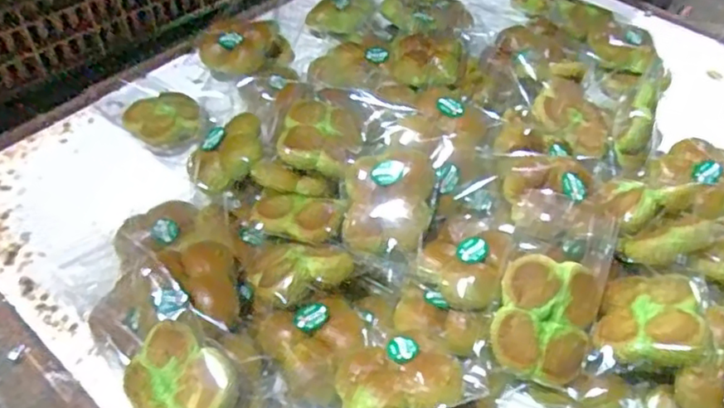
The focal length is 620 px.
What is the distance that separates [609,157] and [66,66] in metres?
0.866

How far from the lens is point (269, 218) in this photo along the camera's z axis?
75.3 centimetres

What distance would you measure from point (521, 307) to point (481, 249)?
7.6 cm

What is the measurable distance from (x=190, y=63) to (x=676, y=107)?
0.835 m

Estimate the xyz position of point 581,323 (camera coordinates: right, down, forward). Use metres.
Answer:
(0.230, 0.125, 0.638)

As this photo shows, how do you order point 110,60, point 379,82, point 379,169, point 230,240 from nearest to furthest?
point 379,169
point 230,240
point 379,82
point 110,60

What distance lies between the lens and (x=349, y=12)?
1.116m

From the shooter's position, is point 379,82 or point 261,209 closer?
point 261,209

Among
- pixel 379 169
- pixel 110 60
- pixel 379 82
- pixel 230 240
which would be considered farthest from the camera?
pixel 110 60

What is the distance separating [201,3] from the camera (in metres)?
1.145

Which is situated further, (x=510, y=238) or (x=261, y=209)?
(x=261, y=209)

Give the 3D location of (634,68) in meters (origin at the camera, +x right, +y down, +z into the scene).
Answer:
(0.452, -0.225, 1.007)

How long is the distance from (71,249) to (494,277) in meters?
0.550

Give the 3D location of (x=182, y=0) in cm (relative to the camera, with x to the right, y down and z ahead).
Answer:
(-32.1, -36.4, 111.9)

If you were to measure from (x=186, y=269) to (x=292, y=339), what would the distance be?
0.456 ft

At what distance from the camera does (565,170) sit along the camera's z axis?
71.5cm

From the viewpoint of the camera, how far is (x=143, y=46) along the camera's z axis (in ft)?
3.645

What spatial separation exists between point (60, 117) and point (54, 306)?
351 millimetres

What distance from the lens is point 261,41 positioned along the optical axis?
3.394 ft

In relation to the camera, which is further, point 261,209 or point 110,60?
point 110,60

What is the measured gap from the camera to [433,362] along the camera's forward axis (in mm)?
575

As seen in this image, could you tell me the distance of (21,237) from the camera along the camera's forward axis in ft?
2.784

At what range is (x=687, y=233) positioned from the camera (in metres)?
0.664
